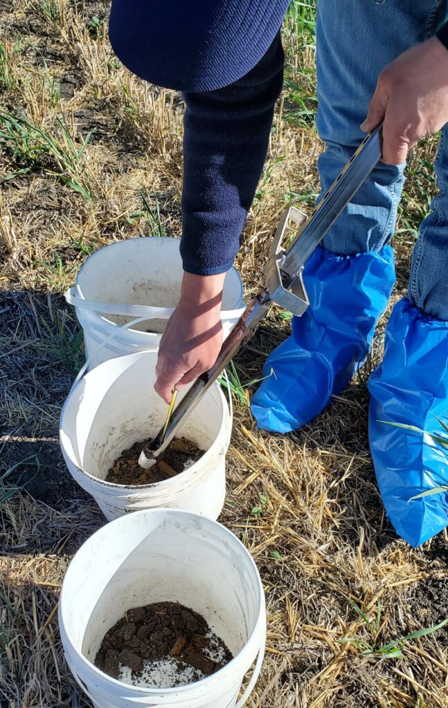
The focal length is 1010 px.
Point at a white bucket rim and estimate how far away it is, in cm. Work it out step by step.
Pixel: (187, 685)
Edge pixels: (75, 650), (255, 566)
Apparent size = sqrt((255 - 75)**2 + (650 - 566)**2) = 199 px
Physical size ~ 24.8 cm
Distance from the camera = focal length * physical size / apparent size = 1010 * 24.8 / 199 = 125.9 cm
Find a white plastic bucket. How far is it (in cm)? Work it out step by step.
Pixel: (137, 296)
Edge pixels: (76, 312), (236, 272)
Apparent size = sqrt((236 - 76)**2 + (312 - 272)**2) = 165 px
Physical size ~ 30.7 cm
Distance from the camera = focal length * physical size / apparent size = 1010 * 30.7 / 165 = 187.9 cm
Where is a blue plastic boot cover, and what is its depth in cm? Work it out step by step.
Pixel: (325, 336)
Edge pixels: (271, 430), (386, 245)
Apparent size = sqrt((386 - 271)**2 + (430 - 245)**2) = 218 px
Physical size ~ 40.0 cm
Distance from the camera = focal length * physical size / apparent size = 1010 * 40.0 / 218 = 185.3 cm
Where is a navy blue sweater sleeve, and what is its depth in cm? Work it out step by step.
Pixel: (226, 160)
Edge pixels: (196, 273), (278, 33)
Apparent size = sqrt((278 - 196)**2 + (273 - 33)**2) = 254 px
Physical size ~ 33.5 cm
Distance from the camera = focal length * physical size / apparent size = 1010 * 33.5 / 254 = 133.2 cm
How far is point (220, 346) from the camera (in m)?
1.444
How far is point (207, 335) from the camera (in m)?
1.392
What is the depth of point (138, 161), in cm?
232.7
